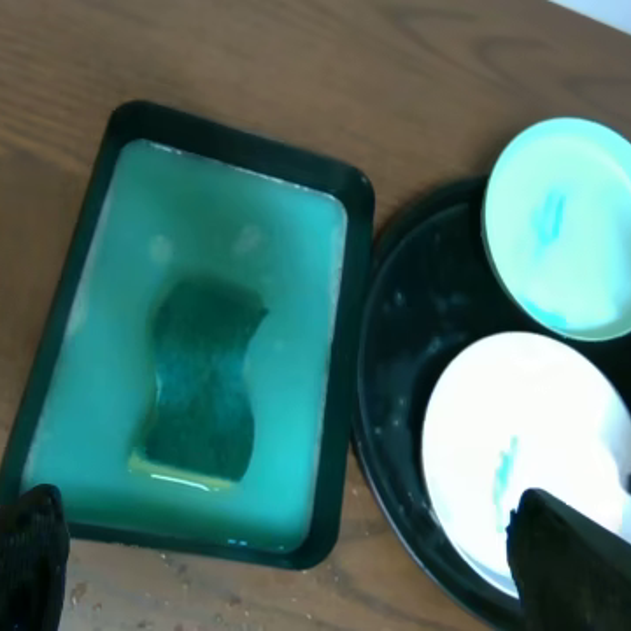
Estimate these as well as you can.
Determine whether the gripper lies to the right or left of the white plate seen at (x=528, y=428) in image coordinates.
Answer:
Left
Which way does the black tray seen at (x=439, y=305) need to move, left or right, to be horizontally centred in the photo?
Answer:
Left
Would the gripper's fingertips pass the black tray seen at (x=439, y=305) on a forward move of 16cm?
Answer:
No
Moving the gripper 12cm ahead, are its fingertips carried past the white plate seen at (x=528, y=428)?
Answer:
No
